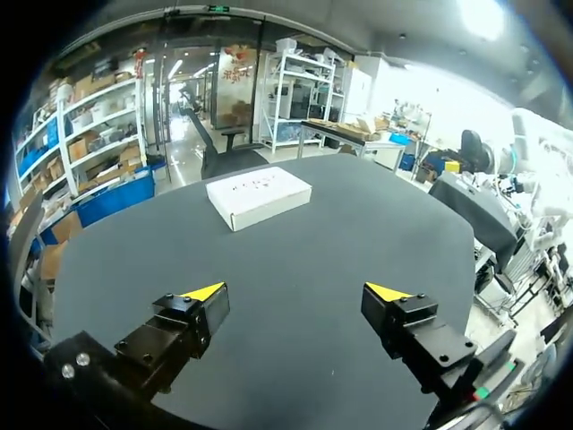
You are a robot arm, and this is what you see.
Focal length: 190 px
Pixel (x=393, y=236) or pixel (x=354, y=347): which one is farther away from the camera? Answer in a sentence. -> The more distant is pixel (x=393, y=236).
Need depth of pixel (x=262, y=322) from the camera. Tell me briefly. -> Around 8 inches.
Tell me the depth offset from pixel (x=244, y=271) to pixel (x=307, y=210). Tell me briefly. -> Around 6 inches, I think.
